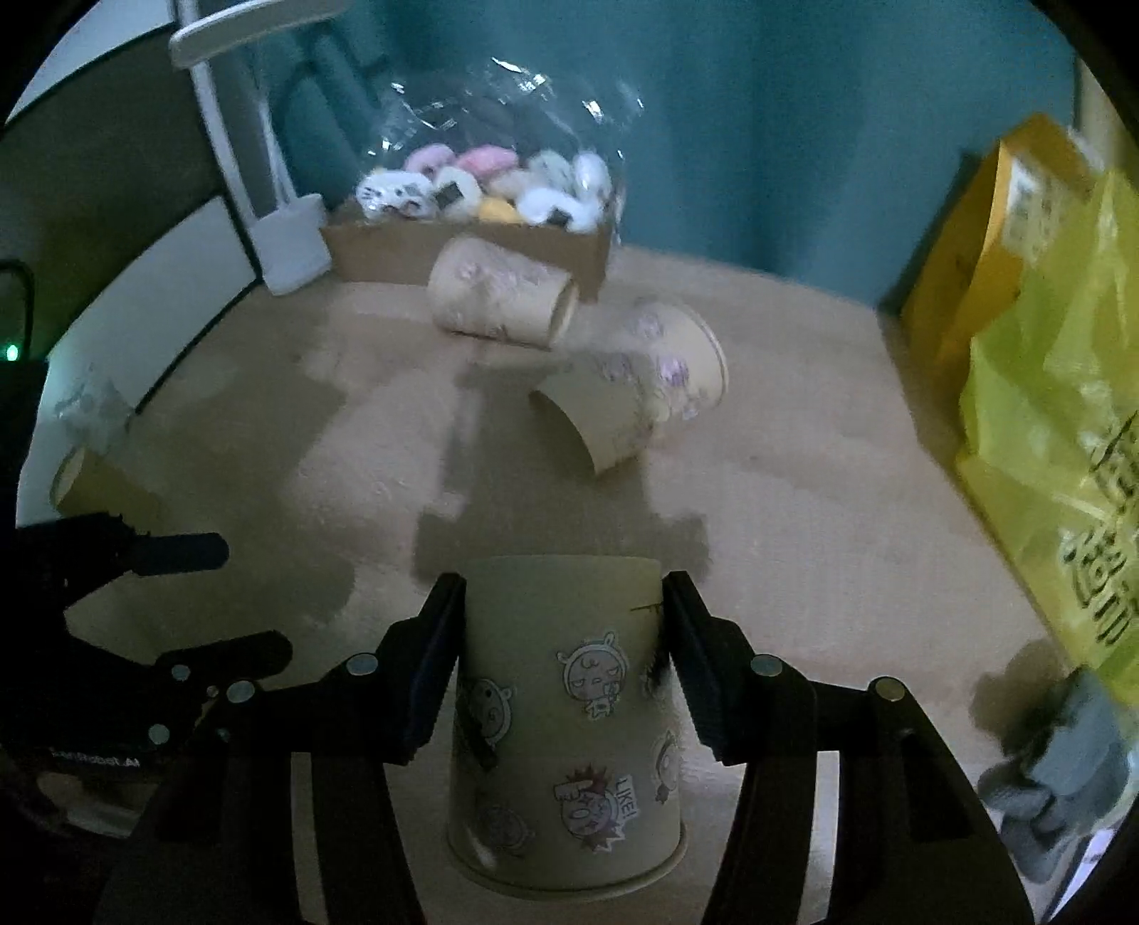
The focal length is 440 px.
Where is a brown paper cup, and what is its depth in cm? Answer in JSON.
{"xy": [658, 371], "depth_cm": 19.2}
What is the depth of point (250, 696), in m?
0.06
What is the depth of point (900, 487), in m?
0.21
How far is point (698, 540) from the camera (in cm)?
20.2
